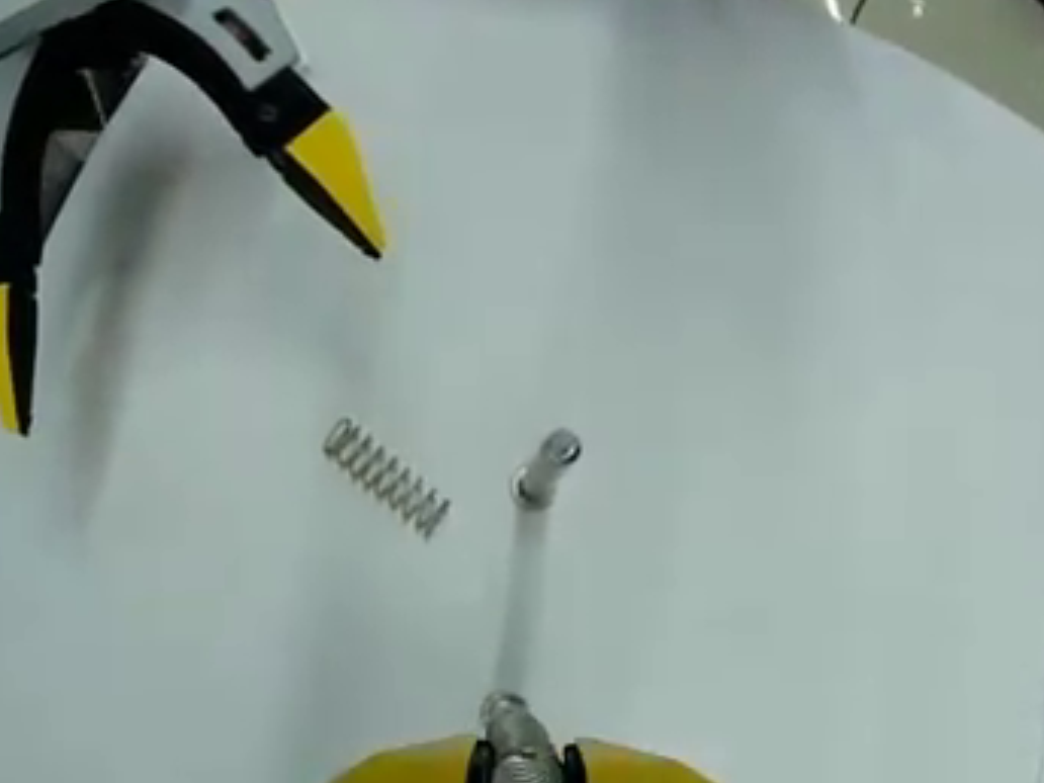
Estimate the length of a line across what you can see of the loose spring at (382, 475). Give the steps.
Real size ≈ 5.6 cm
Endpoints: (328, 431), (441, 523)
Size in pixels = √((441 − 328)² + (523 − 431)²) = 146 px
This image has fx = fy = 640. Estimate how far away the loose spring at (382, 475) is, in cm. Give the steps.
Depth = focal length × real size ÷ size in pixels = 640 × 5.6 ÷ 146 = 24.5 cm
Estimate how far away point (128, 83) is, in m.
0.275
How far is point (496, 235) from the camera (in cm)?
27.2
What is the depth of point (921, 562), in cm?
26.1
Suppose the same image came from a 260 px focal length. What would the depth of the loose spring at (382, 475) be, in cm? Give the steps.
Depth = focal length × real size ÷ size in pixels = 260 × 5.6 ÷ 146 = 10.0 cm
